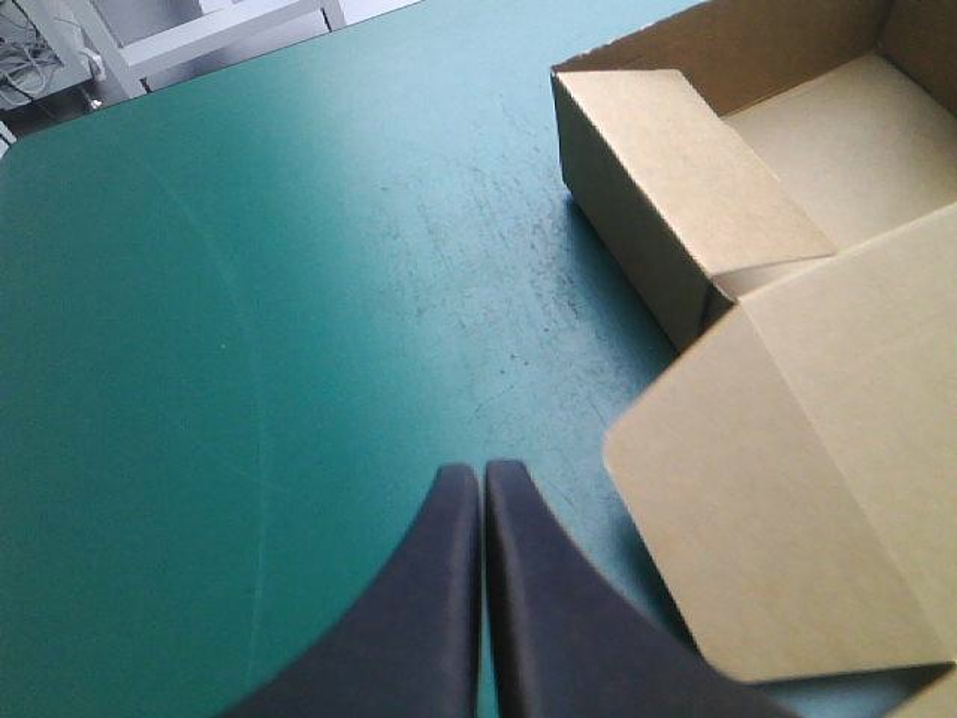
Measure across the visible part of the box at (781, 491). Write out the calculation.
Actual size: about 16.8 cm
Edge pixels: (781, 278), (781, 678)
Size in pixels = 678 - 278 = 400 px
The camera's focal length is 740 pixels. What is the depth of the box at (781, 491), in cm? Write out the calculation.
Distance from the camera = focal length * actual size / size in pixels = 740 * 16.8 / 400 = 31.1 cm
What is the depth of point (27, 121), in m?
2.095
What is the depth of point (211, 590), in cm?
43.5
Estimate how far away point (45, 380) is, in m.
0.542
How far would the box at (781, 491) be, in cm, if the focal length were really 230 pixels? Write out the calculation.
Distance from the camera = focal length * actual size / size in pixels = 230 * 16.8 / 400 = 9.7 cm
